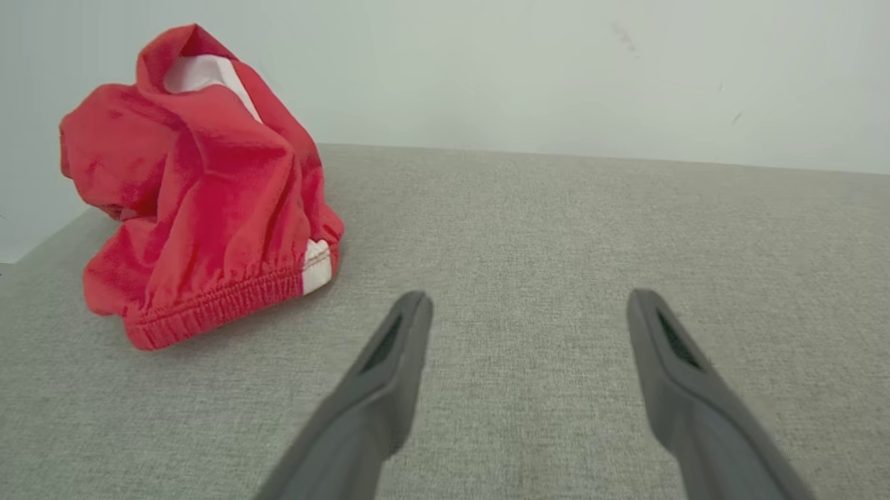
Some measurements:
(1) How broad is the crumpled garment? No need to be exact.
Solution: Close to 4 inches.
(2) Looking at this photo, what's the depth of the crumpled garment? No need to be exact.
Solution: Roughly 9 inches.
